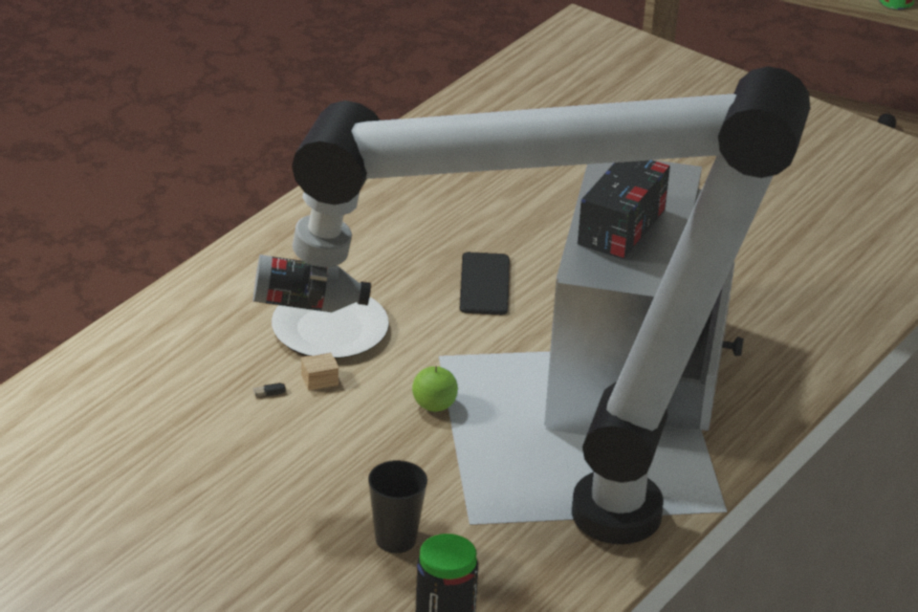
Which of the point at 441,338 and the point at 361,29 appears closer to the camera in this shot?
the point at 441,338

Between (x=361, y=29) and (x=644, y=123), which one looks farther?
(x=361, y=29)

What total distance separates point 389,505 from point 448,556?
0.15 metres

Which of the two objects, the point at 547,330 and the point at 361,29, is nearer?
the point at 547,330

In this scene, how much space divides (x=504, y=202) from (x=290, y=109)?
167.7cm

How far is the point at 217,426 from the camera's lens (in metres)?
3.17

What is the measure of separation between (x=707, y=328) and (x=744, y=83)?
743 millimetres

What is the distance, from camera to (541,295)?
3.44 m

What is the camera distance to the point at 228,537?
2.99 metres

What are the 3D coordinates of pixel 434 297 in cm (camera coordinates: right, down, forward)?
(-3.5, -1.2, 342.1)

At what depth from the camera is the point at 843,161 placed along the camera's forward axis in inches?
148.02

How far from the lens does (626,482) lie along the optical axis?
9.771 ft

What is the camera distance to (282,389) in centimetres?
322.2

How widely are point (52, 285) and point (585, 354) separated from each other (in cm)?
183.5

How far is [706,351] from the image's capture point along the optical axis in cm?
318.9

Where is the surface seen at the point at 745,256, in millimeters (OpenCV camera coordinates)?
(426, -73, 3537)

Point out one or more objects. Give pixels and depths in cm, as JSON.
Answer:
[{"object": "cup", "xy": [397, 503], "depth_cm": 292.0}, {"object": "plug", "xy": [270, 389], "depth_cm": 321.8}]

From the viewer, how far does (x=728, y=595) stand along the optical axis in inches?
93.82
